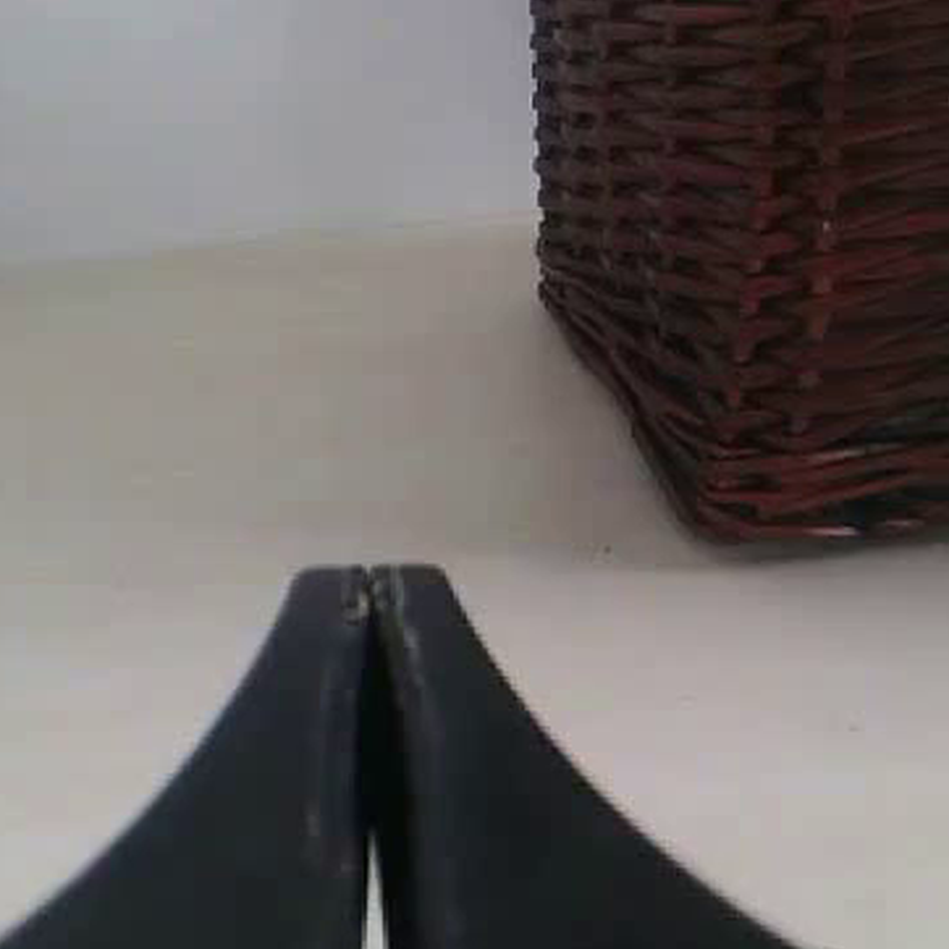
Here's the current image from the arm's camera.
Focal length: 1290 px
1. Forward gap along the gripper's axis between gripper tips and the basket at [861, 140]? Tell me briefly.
25.4 cm in the pointing direction.
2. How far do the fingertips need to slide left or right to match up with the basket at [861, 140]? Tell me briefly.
Maybe 13.8 cm right.
